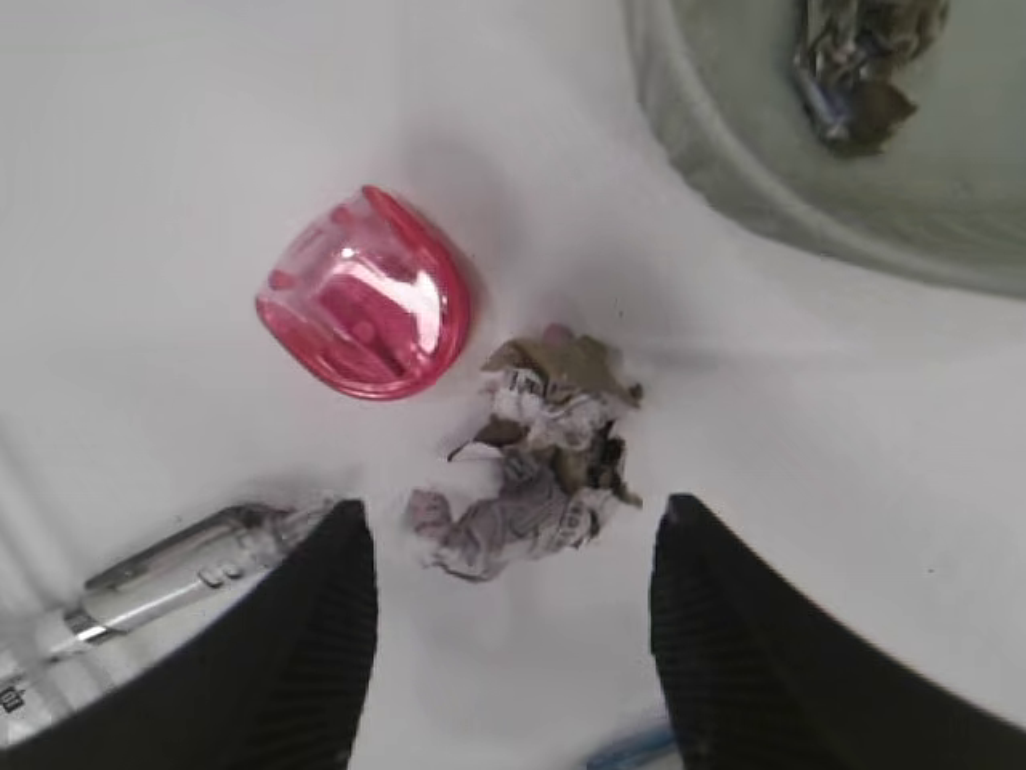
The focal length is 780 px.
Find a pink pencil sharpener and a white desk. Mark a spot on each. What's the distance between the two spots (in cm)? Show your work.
Pink pencil sharpener: pixel (366, 292), depth ≈ 15.9 cm
White desk: pixel (194, 145), depth ≈ 17.3 cm
Offset across the image ≈ 5.2 cm
Depth offset = 17.3 − 15.9 = 1.4 cm
Straight-line distance = √(offset across the image² + depth offset²) = √(5.2² + 1.4²) = 5.4 cm
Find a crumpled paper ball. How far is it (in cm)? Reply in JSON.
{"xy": [529, 466], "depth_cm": 16.0}
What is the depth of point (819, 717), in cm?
6.6
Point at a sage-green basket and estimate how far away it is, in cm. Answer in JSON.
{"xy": [722, 153], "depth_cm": 16.5}
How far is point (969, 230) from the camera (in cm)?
16.2
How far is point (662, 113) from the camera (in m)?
0.166
